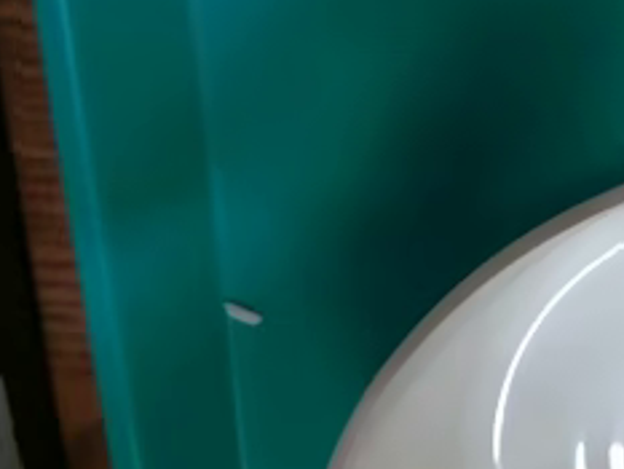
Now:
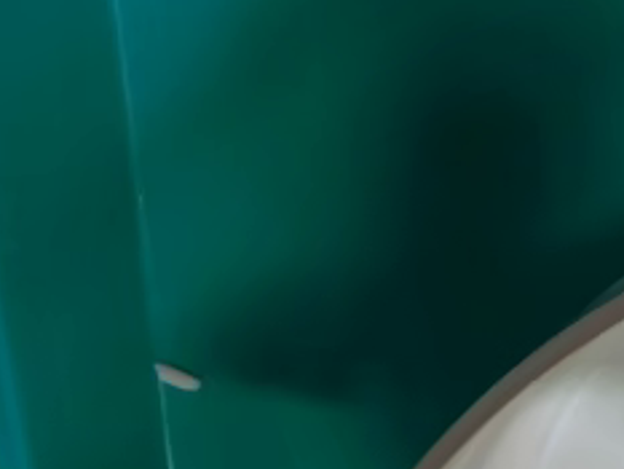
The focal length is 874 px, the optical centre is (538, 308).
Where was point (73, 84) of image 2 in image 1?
[161, 70]
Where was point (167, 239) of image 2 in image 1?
[235, 197]
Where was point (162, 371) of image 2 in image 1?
[230, 308]
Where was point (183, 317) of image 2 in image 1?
[247, 262]
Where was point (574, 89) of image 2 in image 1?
[569, 74]
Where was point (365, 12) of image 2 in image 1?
[399, 11]
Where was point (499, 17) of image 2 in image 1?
[508, 15]
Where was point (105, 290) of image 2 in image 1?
[185, 239]
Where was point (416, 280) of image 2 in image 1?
[440, 231]
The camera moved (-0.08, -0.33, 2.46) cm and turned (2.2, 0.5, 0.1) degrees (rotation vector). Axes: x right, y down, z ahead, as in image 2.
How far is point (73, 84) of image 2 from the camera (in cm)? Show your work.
In image 1: (161, 70)
Lens distortion: small
Without the rotation = (161, 70) rotated by (-2.2, -0.5, -0.1) degrees = (155, 106)
Parallax in x = 155 − 73 = 82 px
Pixels from centre = 155 − 538 = -383 px
Depth = (focal length × move right − pixels from centre × move ahead) / parallax = (874 × (-0.08) − (-383) × 2.46) / 82 = (-69.92 − (-942.18)) / 82 = 872.26 / 82 = 10.6 cm
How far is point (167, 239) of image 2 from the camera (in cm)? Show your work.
In image 1: (235, 197)
Lens distortion: small
Without the rotation = (235, 197) rotated by (-2.2, -0.5, -0.1) degrees = (228, 231)
Parallax in x = 228 − 167 = 61 px
Pixels from centre = 228 − 538 = -310 px
Depth = (focal length × move right − pixels from centre × move ahead) / parallax = (874 × (-0.08) − (-310) × 2.46) / 61 = (-69.92 − (-762.6)) / 61 = 692.68 / 61 = 11.4 cm
